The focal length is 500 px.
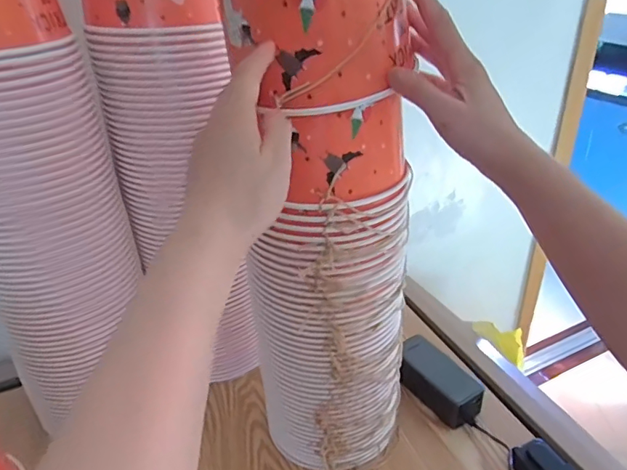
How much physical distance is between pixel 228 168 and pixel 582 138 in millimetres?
2212

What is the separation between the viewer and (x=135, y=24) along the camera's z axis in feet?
1.640

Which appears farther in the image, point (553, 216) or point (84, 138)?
point (84, 138)

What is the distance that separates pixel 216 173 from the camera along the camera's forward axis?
0.930 ft

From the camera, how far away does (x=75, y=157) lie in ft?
1.785

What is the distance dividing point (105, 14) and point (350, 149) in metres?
0.289

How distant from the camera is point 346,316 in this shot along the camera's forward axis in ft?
1.490

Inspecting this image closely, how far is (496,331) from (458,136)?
864 mm

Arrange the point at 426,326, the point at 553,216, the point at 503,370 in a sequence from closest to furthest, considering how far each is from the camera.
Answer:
1. the point at 553,216
2. the point at 503,370
3. the point at 426,326

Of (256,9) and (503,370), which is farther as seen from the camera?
(503,370)

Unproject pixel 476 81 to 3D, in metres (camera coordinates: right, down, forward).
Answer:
(0.117, -0.109, 0.351)

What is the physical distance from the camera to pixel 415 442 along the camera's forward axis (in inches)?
23.56

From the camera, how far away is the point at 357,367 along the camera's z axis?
0.486 m

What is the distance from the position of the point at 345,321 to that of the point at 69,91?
1.164 ft

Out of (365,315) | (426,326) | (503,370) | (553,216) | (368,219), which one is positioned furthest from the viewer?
(426,326)

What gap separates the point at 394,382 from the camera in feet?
1.862

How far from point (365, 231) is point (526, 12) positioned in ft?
2.808

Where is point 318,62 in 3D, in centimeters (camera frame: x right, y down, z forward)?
(0.4, -12.0, 35.2)

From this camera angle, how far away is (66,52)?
19.96 inches

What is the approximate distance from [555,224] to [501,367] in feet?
1.453

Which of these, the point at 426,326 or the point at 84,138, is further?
the point at 426,326

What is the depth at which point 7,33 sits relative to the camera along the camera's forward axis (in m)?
0.435

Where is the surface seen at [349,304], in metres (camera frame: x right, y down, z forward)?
(0.034, 0.064, 0.450)
